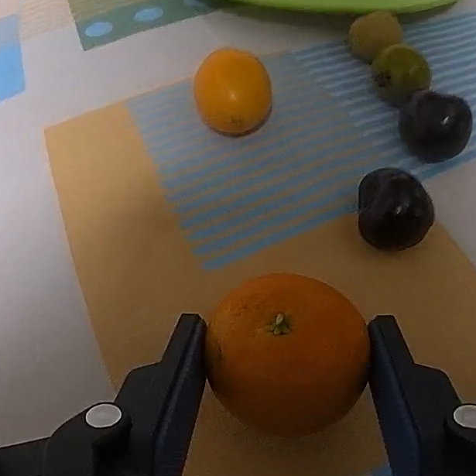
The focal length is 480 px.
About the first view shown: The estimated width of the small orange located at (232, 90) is 3 cm.
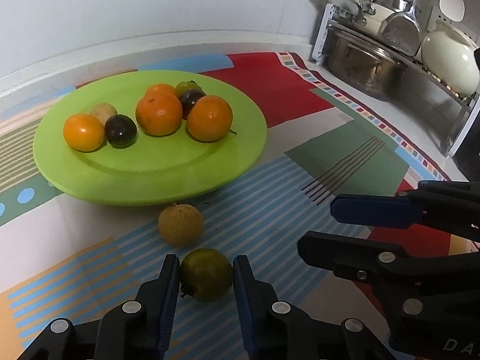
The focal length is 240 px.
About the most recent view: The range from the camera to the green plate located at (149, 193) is 15 cm.
